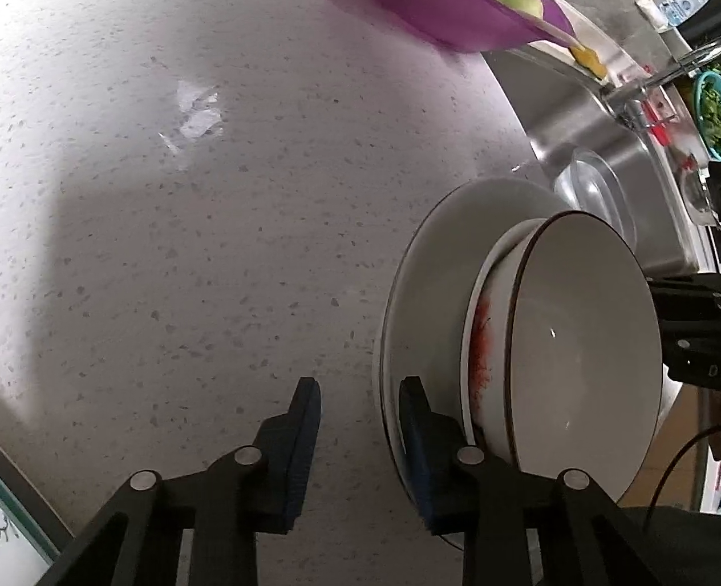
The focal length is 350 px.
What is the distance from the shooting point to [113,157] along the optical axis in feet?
0.388

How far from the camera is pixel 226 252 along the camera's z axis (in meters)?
0.137

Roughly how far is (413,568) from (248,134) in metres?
0.239

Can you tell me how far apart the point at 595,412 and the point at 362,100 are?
0.200 meters

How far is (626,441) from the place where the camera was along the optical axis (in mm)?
126

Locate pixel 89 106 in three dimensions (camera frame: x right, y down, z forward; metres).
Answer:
(-0.126, -0.089, 0.113)

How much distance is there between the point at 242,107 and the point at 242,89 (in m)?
0.011

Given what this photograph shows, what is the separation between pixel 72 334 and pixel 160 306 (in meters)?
0.041

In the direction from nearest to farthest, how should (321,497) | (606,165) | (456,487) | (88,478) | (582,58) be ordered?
1. (456,487)
2. (88,478)
3. (321,497)
4. (582,58)
5. (606,165)

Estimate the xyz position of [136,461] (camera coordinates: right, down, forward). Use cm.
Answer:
(-9.0, 6.7, 11.0)

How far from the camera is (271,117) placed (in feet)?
0.490

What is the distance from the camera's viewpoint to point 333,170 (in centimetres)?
16.0

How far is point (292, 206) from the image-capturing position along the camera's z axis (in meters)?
0.151

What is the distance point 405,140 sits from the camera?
177 mm

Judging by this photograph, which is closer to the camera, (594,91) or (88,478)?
(88,478)

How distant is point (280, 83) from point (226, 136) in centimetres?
4.2

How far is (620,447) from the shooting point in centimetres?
12.6

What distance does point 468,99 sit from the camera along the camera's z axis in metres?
0.205

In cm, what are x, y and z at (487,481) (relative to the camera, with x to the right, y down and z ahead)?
(2.7, 3.9, 6.4)

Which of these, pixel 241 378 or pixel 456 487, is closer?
pixel 456 487

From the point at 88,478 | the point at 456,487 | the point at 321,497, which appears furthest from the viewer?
the point at 321,497

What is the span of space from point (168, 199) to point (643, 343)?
0.230 m
